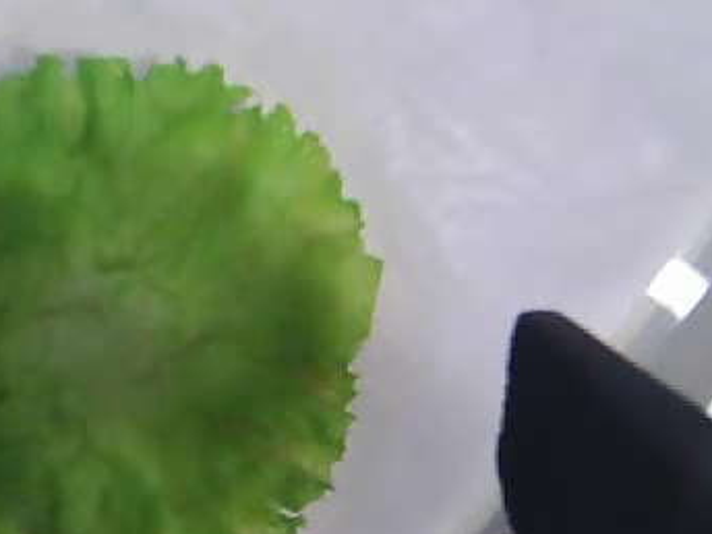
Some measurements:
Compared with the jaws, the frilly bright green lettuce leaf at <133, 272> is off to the left.
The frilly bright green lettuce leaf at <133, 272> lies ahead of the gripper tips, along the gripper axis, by 9.0 cm.
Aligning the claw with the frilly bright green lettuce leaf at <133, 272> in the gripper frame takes 1.9 cm left and 3.7 cm down.
